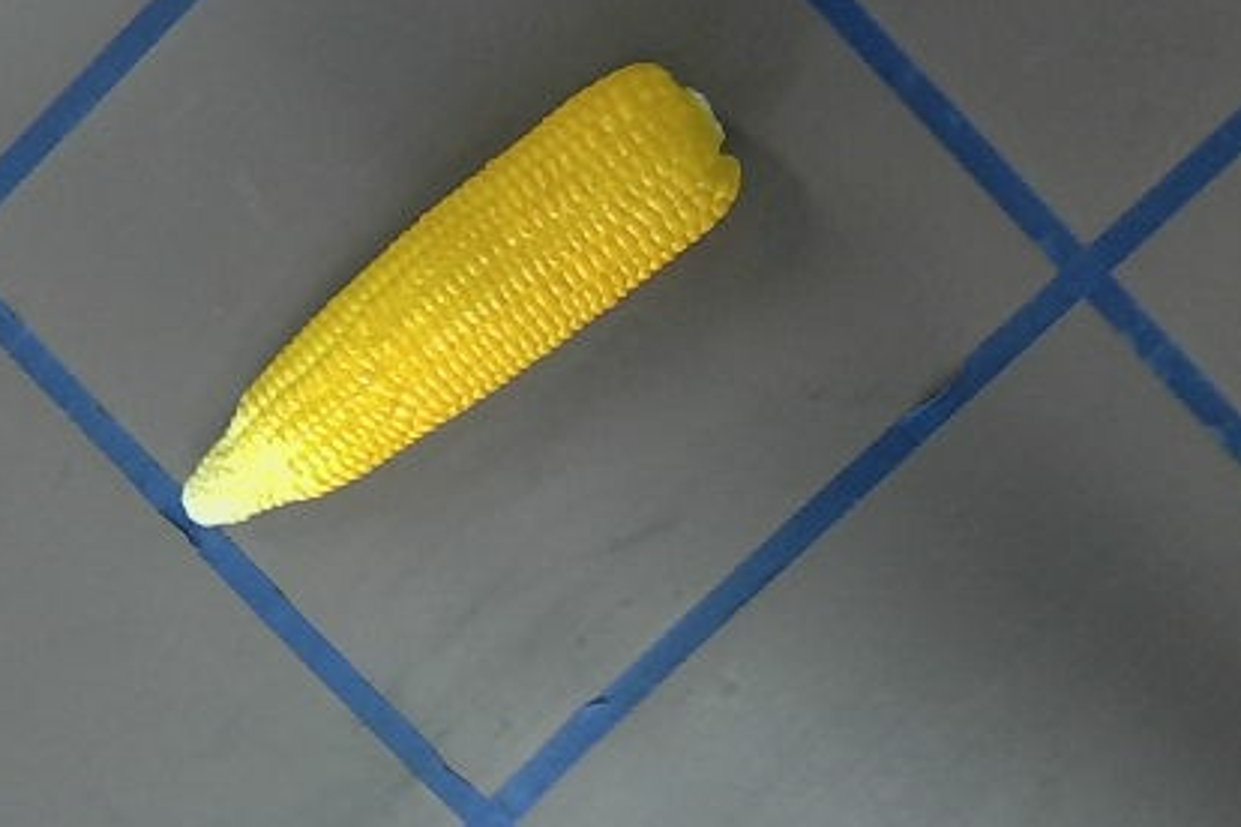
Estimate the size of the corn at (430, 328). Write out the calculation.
Actual span ≈ 18.1 cm
Opposite edges: (190, 516), (709, 110)
Apparent span = sqrt((709 - 190)^2 + (516 - 110)^2) = 659 px
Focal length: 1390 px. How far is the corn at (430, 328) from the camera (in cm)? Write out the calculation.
Depth = focal length * actual span / apparent span = 1390 * 18.1 / 659 = 38.2 cm
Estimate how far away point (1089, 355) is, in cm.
39.4
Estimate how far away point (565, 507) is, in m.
0.41
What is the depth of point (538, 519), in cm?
40.8
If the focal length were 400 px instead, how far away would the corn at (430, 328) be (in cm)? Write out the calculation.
Depth = focal length * actual span / apparent span = 400 * 18.1 / 659 = 11.0 cm
